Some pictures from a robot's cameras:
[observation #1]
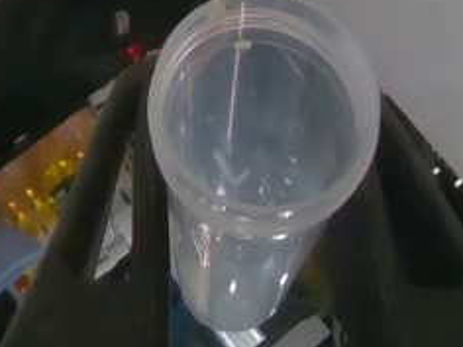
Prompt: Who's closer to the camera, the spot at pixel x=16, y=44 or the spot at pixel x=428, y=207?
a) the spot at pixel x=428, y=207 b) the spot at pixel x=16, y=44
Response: a) the spot at pixel x=428, y=207

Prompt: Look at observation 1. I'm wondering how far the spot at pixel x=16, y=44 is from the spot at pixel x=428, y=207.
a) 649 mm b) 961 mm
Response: b) 961 mm

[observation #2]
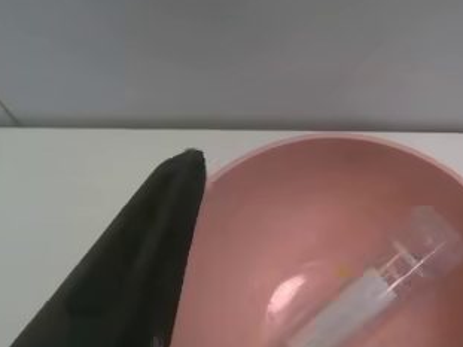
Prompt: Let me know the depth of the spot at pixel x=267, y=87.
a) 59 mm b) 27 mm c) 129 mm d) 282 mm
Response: d) 282 mm

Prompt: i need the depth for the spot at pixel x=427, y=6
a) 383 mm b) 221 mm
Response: b) 221 mm

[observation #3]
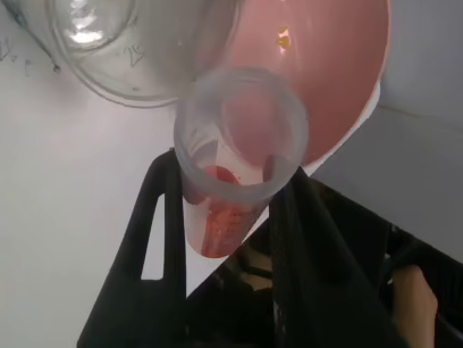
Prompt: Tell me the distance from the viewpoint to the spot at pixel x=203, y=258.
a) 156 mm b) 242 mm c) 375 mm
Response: c) 375 mm

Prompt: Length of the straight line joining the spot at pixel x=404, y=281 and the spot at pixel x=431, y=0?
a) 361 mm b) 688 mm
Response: b) 688 mm

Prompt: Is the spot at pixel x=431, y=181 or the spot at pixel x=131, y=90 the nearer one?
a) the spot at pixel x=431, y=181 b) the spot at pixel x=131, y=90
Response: b) the spot at pixel x=131, y=90

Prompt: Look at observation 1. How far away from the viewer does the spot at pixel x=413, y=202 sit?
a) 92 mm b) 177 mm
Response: a) 92 mm

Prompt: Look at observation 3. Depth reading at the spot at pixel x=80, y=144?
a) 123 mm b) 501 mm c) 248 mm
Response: c) 248 mm

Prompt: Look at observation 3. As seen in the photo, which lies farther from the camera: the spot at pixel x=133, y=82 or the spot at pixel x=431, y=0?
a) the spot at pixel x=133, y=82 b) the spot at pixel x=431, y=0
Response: b) the spot at pixel x=431, y=0

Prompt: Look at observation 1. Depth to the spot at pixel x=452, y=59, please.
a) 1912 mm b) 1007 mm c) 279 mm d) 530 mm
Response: d) 530 mm

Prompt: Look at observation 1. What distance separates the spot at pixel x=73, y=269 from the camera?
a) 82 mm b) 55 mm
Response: a) 82 mm

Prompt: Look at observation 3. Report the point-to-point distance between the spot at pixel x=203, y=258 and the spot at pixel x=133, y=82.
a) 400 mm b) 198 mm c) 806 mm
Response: b) 198 mm

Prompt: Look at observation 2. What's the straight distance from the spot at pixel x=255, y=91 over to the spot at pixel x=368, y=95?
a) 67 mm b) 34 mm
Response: a) 67 mm

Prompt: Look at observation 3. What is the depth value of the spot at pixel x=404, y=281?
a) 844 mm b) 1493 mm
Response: a) 844 mm

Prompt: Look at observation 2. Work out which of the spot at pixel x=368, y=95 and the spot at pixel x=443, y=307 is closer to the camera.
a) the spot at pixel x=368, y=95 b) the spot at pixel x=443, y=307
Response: b) the spot at pixel x=443, y=307

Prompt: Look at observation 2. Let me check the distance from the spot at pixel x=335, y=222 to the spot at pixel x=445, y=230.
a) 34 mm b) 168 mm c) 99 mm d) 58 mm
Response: d) 58 mm

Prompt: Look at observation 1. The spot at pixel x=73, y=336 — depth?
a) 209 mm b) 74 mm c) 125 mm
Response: b) 74 mm

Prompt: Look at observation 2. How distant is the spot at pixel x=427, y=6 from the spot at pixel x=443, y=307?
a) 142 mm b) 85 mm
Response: a) 142 mm

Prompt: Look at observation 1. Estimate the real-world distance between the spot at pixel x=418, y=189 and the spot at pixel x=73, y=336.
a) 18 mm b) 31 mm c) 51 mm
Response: c) 51 mm

